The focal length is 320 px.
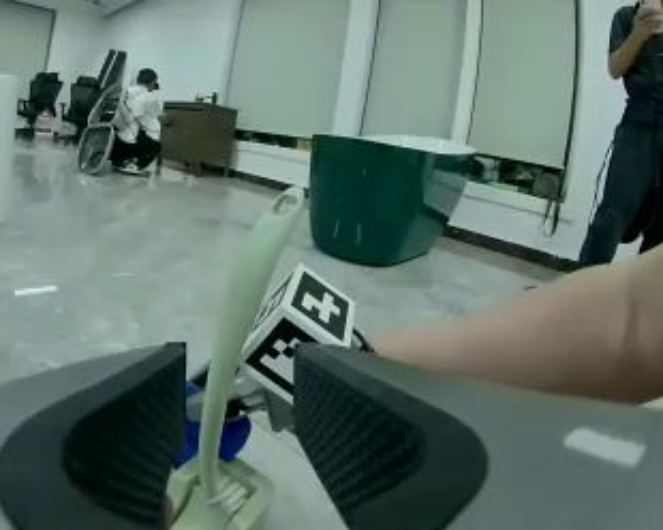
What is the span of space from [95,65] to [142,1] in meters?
1.591

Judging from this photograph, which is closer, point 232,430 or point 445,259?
point 232,430

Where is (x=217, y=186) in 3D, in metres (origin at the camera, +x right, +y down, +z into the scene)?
(-0.951, -0.646, 2.529)

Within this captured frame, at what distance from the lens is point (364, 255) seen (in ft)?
4.577

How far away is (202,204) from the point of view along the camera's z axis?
185.6 cm

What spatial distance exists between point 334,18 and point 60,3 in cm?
507.0

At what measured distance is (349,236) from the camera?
1.356m

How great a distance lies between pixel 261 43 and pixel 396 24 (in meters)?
1.533

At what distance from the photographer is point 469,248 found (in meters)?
2.220

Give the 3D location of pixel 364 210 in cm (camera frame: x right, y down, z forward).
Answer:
(13.4, -21.2, 128.8)

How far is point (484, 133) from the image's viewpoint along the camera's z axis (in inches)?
91.00

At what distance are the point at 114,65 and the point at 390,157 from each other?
527.6 centimetres

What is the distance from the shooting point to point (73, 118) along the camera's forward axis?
11.110 ft

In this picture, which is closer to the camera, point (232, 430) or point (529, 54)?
point (232, 430)

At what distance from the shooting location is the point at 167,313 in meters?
0.717

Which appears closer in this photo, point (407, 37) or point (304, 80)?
point (407, 37)

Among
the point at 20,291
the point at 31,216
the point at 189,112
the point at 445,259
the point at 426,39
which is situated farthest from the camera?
the point at 189,112

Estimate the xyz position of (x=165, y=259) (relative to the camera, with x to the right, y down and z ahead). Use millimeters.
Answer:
(-547, -2, 987)

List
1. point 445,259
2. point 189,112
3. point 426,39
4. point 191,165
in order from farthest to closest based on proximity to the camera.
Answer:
point 191,165 > point 189,112 > point 426,39 > point 445,259

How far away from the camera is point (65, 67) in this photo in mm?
3660

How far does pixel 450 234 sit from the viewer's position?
242.6 cm

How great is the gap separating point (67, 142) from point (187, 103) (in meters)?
2.677

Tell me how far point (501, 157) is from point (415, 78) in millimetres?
924
